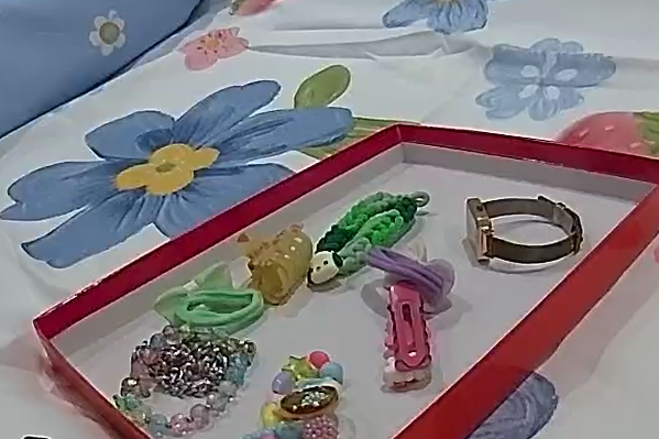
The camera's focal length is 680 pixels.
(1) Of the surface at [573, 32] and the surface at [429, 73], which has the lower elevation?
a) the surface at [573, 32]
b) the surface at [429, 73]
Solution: b
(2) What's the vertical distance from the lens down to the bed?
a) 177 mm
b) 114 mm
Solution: a
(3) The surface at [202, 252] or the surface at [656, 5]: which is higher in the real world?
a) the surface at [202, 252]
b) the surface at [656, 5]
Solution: b
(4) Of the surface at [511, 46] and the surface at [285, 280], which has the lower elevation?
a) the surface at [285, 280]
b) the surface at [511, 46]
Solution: a
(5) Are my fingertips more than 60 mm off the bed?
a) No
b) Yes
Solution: b
